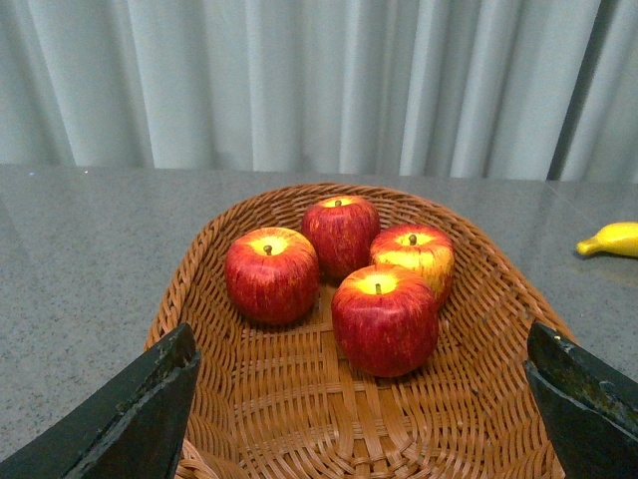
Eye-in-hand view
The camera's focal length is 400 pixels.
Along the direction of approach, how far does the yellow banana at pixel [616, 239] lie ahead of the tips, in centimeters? 28.9
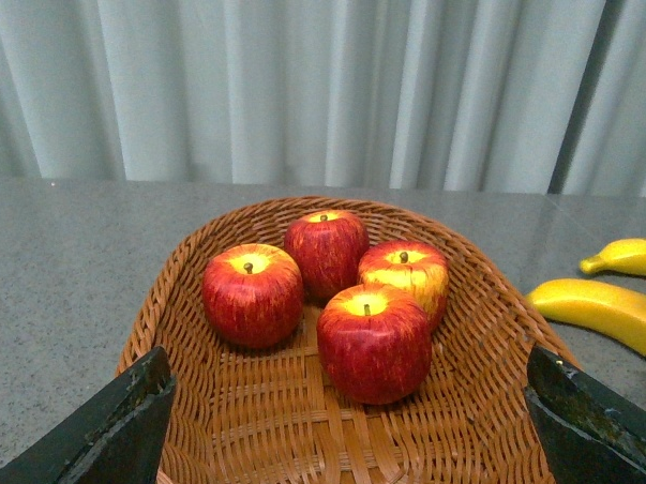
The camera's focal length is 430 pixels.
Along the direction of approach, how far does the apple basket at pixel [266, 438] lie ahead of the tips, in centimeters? 8.6
